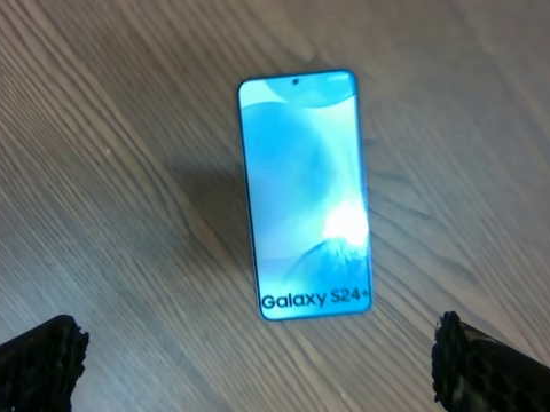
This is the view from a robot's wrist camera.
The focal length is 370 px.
camera-to-point (142, 260) distance (centimetres): 24.9
camera-to-point (509, 374) distance (centimetres): 7.2
camera-to-point (224, 126) distance (centimetres): 24.2
camera-to-point (182, 321) distance (centimetres): 25.4
camera-to-point (425, 93) distance (centimetres): 24.4
camera-to-point (151, 324) distance (centimetres): 25.4
point (361, 44) range from camera (centimetres): 24.0
